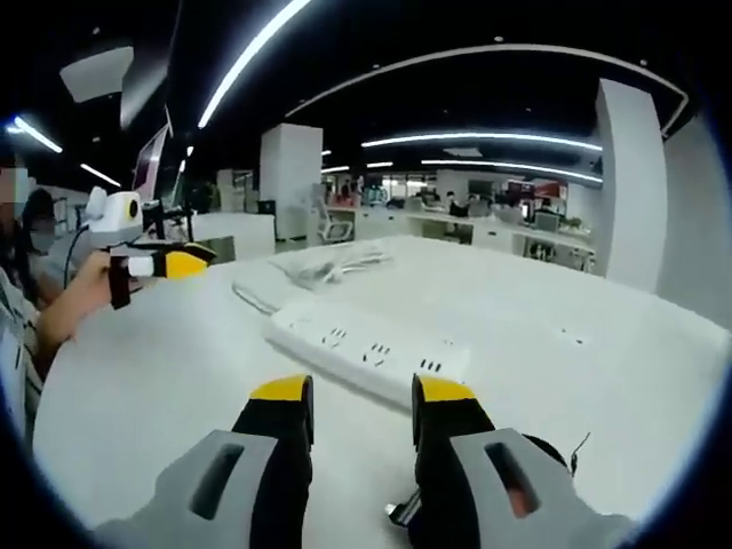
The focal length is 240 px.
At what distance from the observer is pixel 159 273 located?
0.667 feet

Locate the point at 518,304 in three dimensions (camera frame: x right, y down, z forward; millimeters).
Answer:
(256, 50, 340)

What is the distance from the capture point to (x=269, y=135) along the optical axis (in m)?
3.935

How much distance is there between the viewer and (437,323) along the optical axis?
0.293 metres

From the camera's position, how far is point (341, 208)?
321.9 centimetres

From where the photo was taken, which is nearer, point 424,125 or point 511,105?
point 511,105

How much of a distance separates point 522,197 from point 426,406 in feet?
16.478

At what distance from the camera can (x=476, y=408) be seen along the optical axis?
7.3 cm

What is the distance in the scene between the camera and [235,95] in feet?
8.597

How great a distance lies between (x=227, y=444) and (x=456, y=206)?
3073mm

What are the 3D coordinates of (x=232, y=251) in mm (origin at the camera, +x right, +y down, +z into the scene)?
(-1086, -196, 1793)

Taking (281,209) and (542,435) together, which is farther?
(281,209)

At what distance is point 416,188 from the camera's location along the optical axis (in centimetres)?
478.5

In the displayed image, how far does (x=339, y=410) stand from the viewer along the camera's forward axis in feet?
0.529

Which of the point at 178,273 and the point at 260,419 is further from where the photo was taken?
the point at 178,273

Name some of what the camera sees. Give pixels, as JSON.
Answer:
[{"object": "desk", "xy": [595, 378]}]

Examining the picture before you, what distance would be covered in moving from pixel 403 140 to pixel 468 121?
1.415m

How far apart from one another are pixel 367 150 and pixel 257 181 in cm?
248.1
